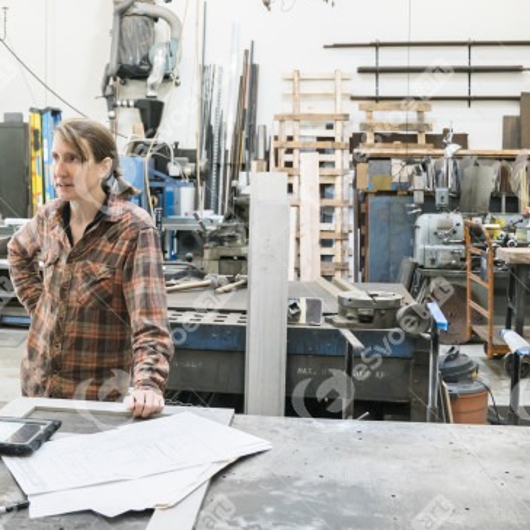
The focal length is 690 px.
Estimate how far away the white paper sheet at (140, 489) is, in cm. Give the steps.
Endpoints: (28, 502), (224, 468)
Actual size ≈ 30.9 cm
Size in pixels = √((224 - 28)² + (502 - 468)²) = 199 px
Depth = focal length · actual size / size in pixels = 690 · 30.9 / 199 = 107.1 cm
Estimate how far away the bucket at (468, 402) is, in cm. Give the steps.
Endpoints: (444, 388), (488, 388)
Actual size ≈ 16.9 cm
Size in pixels = 488 - 444 = 44 px
Depth = focal length · actual size / size in pixels = 690 · 16.9 / 44 = 265.0 cm
